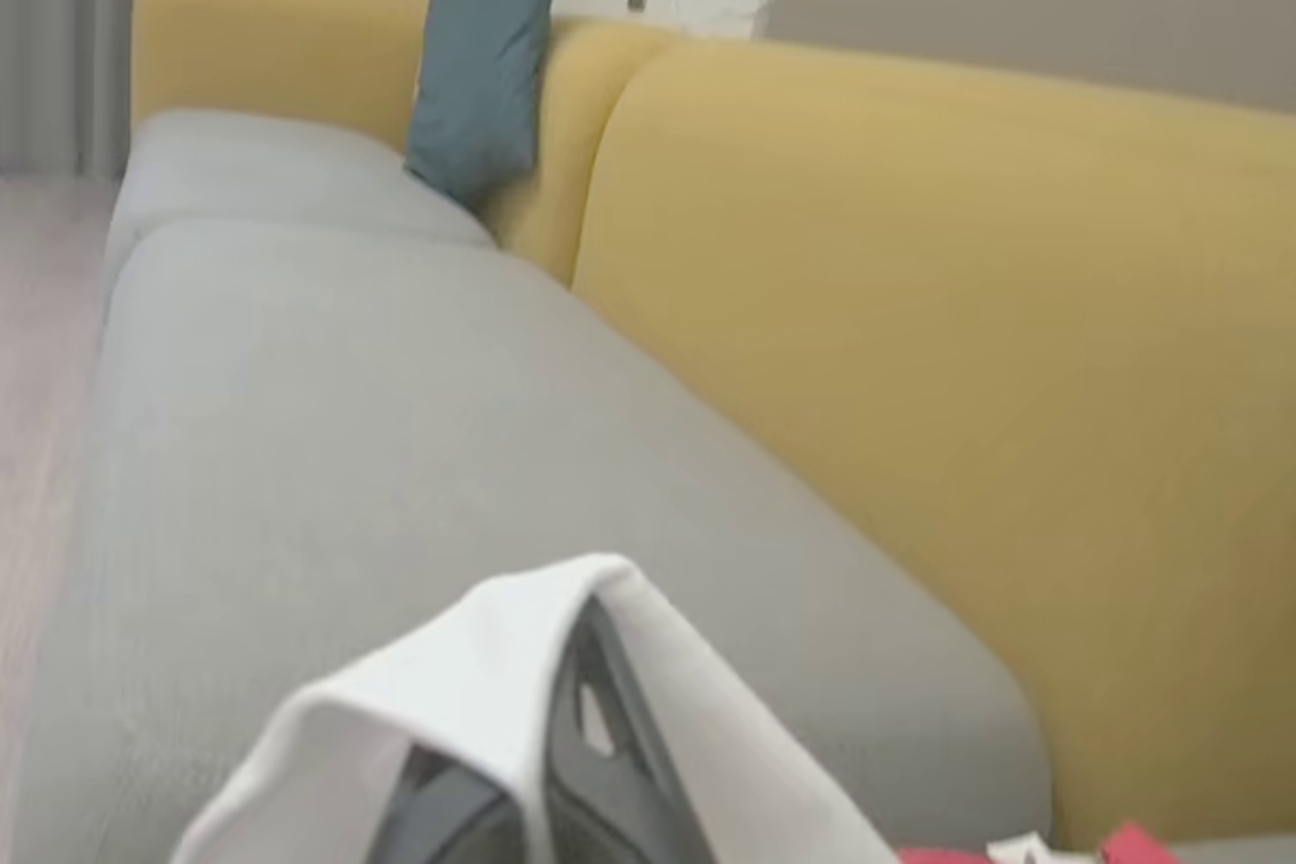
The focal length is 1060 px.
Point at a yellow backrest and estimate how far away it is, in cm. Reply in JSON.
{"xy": [1249, 380], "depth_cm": 56.0}
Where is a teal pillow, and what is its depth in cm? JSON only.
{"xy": [487, 18], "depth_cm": 167.9}
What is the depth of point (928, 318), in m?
0.80
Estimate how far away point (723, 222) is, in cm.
110.3
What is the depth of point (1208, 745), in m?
0.59
